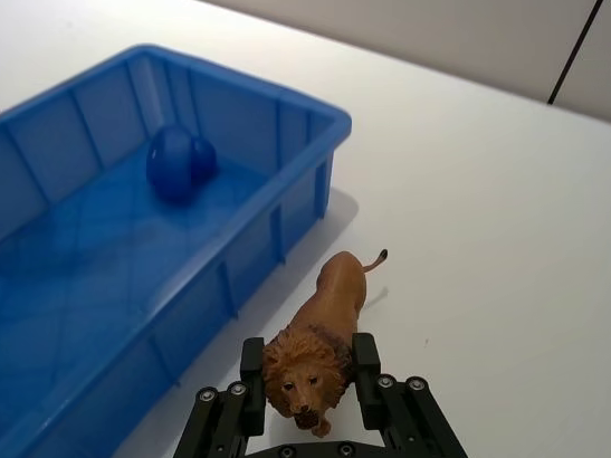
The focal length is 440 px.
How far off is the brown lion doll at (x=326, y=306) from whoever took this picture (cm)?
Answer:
17.7 centimeters
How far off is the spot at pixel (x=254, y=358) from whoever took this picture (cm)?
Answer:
15.9 centimeters
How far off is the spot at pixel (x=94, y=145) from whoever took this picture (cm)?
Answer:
30.5 centimeters
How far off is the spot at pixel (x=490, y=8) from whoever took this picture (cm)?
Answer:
39.8 centimeters
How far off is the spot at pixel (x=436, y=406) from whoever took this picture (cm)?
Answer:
13.8 centimeters
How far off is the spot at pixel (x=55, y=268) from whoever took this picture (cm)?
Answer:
26.1 centimeters
